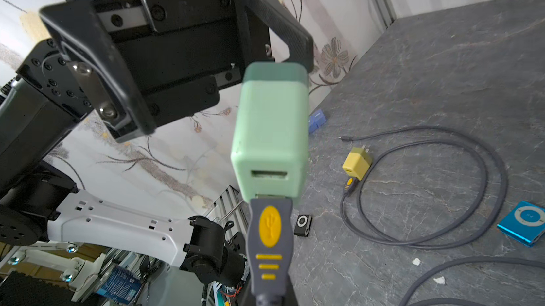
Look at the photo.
### Please work out how wide the yellow charger located at <357, 164> is. (in mm)
Roughly 45 millimeters

### How far apart, point to point, are the green charger located at <270, 145> and the yellow charger located at <357, 164>? (in mm)
Roughly 373 millimeters

### Which of these two is further from the camera: the green charger located at <270, 145>, the yellow charger located at <357, 164>?
The yellow charger

